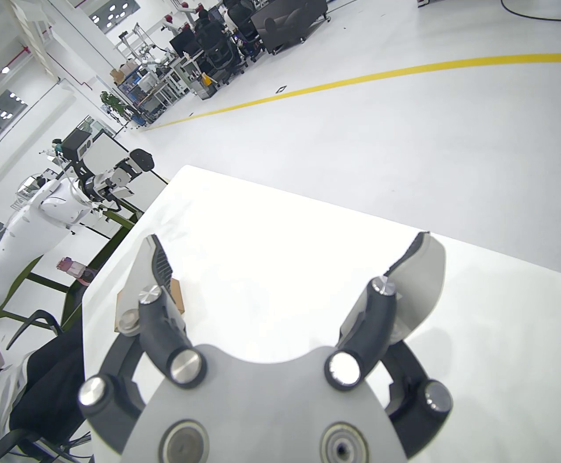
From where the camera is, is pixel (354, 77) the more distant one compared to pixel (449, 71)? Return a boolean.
True
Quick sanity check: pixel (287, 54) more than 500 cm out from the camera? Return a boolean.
False
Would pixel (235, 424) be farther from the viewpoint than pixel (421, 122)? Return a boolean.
False
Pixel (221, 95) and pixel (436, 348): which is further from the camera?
Pixel (221, 95).
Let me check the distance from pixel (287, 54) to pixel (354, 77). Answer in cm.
192 cm.
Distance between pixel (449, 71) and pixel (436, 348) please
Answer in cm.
176 cm.
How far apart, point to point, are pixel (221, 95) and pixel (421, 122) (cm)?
346 cm.
